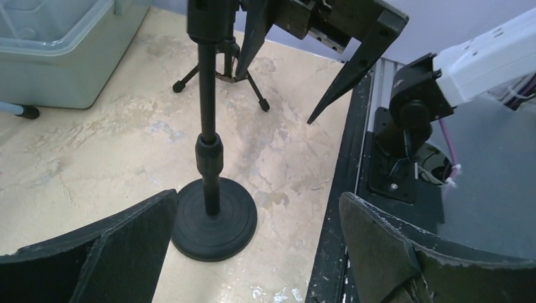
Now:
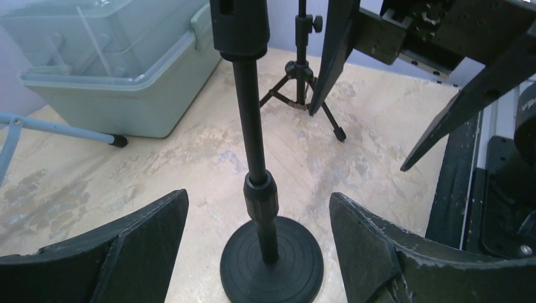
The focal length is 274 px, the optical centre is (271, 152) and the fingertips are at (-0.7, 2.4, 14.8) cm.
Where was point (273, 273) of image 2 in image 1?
[216, 222]
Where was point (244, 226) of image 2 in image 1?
[186, 188]
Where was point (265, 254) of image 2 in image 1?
[209, 207]
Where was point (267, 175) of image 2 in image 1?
[215, 135]
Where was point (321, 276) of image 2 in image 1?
[255, 221]
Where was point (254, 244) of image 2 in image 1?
[197, 201]
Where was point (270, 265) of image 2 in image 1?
[213, 216]
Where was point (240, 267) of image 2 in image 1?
[186, 222]
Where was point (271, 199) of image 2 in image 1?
[219, 156]
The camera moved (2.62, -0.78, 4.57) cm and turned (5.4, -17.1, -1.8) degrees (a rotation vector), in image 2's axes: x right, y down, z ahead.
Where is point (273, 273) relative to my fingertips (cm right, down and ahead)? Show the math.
Match in image 1: (216, 222)
Lens distortion: small
Corrected for the turn = (216, 222) rotated by (-5.4, 17.1, 1.8) degrees = (296, 249)
Shift in y = 249 - 273 = -24 px
Pixels from centre = 249 - 152 = 97 px
Depth = (focal length * move down - pixels from centre * move ahead) / shift = (274 * (-0.78) - 97 * 4.57) / (-24) = (-213.72 - 443.29) / (-24) = -657.01 / (-24) = 27.4 cm
Right of the camera = (x - centre x) * depth / focal length = (273 - 271) * 27.4 / 274 = 0.2 cm
Down from the camera = (y - centre y) * depth / focal length = (273 - 152) * 27.4 / 274 = 12.1 cm
Offset = (right, down, depth) - fingertips = (0.2, 12.1, 27.4) - (-0.7, 2.4, 14.8) = (0.9, 9.7, 12.6) cm
Between the fingers? no
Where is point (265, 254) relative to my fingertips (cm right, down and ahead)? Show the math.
Match in image 1: (209, 207)
Lens distortion: small
Corrected for the turn = (209, 207) rotated by (-5.4, 17.1, 1.8) degrees = (289, 232)
Shift in x = 289 - 265 = 24 px
Pixels from centre = 289 - 271 = 18 px
Depth = (focal length * move right - pixels from centre * move ahead) / shift = (274 * 2.62 - 18 * 4.57) / 24 = (717.88 - 82.26) / 24 = 635.62 / 24 = 26.5 cm
Right of the camera = (x - centre x) * depth / focal length = (265 - 271) * 26.5 / 274 = -0.6 cm
Down from the camera = (y - centre y) * depth / focal length = (254 - 152) * 26.5 / 274 = 9.9 cm
Offset = (right, down, depth) - fingertips = (-0.6, 9.9, 26.5) - (-0.7, 2.4, 14.8) = (0.1, 7.5, 11.7) cm
Between the fingers? no
